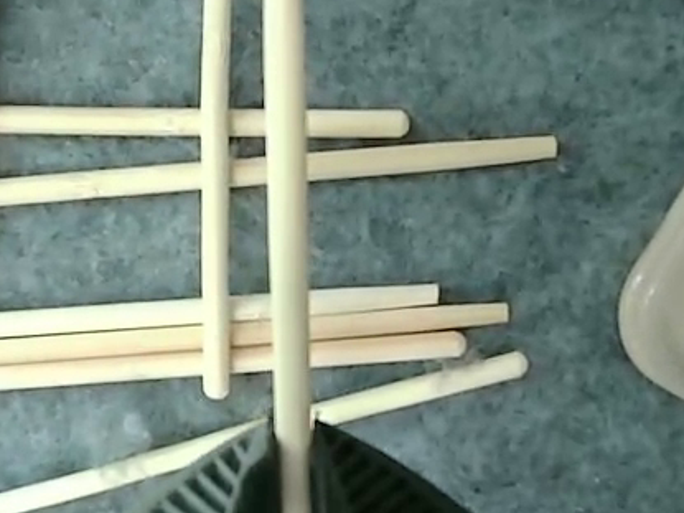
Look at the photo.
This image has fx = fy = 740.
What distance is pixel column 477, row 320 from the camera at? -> Its depth is about 6.3 in.
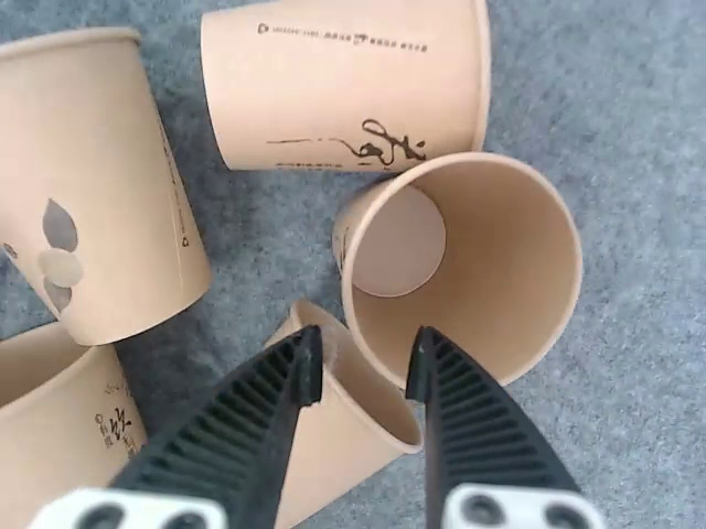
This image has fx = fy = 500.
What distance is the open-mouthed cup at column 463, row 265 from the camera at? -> Its depth is about 8.5 in.
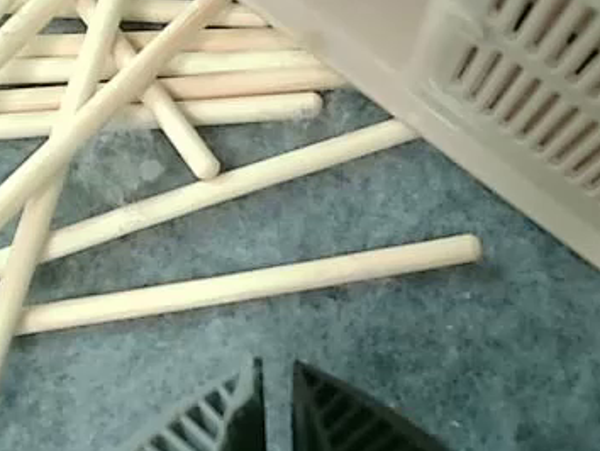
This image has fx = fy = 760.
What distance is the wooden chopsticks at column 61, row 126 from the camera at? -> Its depth is about 6.5 in.
